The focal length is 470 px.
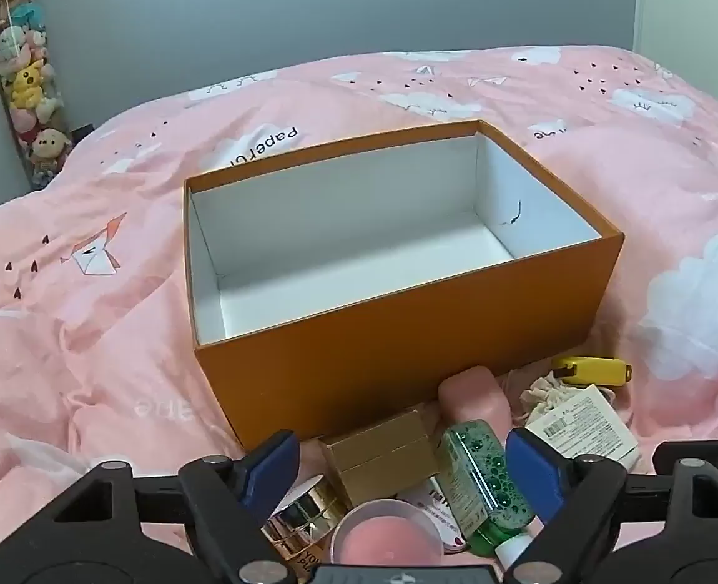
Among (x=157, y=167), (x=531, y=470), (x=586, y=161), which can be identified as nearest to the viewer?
(x=531, y=470)

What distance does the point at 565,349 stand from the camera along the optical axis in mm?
367

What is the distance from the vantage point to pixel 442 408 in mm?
323

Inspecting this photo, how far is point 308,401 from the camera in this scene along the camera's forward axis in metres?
0.30

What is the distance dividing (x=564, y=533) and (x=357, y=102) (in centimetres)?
74.8

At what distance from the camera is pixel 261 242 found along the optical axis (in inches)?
18.28

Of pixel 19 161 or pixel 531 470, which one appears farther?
pixel 19 161

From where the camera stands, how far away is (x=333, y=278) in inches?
17.94

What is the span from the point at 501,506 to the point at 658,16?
283.0 cm

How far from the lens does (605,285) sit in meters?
0.33

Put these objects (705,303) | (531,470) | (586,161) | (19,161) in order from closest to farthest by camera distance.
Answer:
(531,470), (705,303), (586,161), (19,161)

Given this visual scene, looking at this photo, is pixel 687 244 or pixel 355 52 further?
pixel 355 52

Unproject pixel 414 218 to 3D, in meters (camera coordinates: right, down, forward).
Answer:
(0.060, -0.081, 0.505)

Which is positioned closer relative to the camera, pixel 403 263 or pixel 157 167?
pixel 403 263

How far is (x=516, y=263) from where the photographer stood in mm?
273

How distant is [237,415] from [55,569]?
0.24 metres

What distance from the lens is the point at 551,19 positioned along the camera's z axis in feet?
6.74

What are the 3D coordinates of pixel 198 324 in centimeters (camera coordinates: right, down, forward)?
(-10.3, 2.0, 28.8)

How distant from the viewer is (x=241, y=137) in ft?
2.32

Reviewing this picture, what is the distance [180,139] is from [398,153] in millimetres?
470

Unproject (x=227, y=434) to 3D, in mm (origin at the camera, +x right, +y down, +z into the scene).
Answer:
(-98, 102, 322)

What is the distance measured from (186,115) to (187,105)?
319mm

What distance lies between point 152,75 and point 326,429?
215.7cm
